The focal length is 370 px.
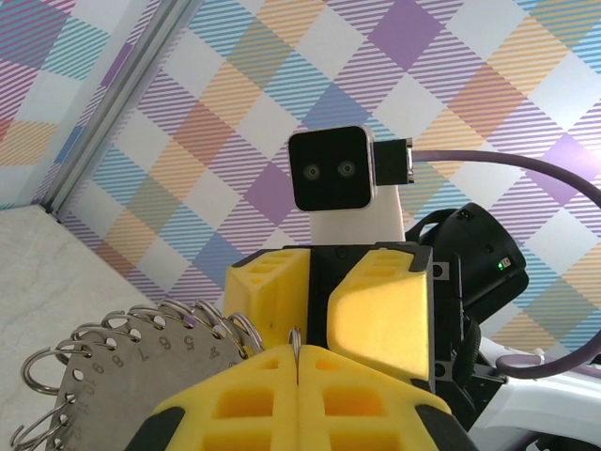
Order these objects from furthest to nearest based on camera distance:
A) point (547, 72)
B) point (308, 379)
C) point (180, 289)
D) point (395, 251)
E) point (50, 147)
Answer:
point (180, 289)
point (50, 147)
point (547, 72)
point (395, 251)
point (308, 379)

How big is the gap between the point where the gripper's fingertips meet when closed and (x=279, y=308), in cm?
3.9

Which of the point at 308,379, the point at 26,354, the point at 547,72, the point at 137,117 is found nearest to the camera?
the point at 308,379

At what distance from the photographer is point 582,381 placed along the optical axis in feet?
1.023

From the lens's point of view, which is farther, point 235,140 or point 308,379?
point 235,140

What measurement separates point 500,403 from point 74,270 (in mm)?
638

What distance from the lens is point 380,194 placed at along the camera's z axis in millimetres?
187

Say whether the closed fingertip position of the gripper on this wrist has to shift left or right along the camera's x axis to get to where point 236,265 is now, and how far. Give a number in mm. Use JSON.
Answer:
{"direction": "left", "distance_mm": 24}

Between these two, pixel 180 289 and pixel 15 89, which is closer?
pixel 15 89

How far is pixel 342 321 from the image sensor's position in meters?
0.101

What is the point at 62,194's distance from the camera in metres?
0.728

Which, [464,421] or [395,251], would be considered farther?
[464,421]

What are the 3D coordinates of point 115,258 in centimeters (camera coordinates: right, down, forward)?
(-37.6, 6.7, 77.1)

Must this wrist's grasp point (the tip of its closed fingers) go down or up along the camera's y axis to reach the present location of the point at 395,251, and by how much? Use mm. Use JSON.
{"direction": "up", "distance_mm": 25}

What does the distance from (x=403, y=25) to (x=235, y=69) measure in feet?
0.971

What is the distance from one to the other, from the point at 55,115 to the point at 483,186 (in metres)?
0.731

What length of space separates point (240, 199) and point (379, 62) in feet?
1.134

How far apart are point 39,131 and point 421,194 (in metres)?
0.653

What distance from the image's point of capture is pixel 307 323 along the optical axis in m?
0.171

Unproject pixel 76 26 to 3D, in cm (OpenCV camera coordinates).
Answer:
(-31.1, -28.5, 51.9)

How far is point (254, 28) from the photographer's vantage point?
64.2 cm

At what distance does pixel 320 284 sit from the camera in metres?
0.182

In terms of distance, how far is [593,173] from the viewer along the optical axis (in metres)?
0.605

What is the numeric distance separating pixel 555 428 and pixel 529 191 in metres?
0.438

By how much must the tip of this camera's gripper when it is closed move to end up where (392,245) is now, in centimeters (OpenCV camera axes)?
(4.2, -2.7, 6.9)

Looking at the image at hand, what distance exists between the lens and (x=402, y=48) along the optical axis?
61.1 centimetres

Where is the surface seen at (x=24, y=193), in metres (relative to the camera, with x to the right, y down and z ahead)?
(-0.497, -0.062, 0.671)
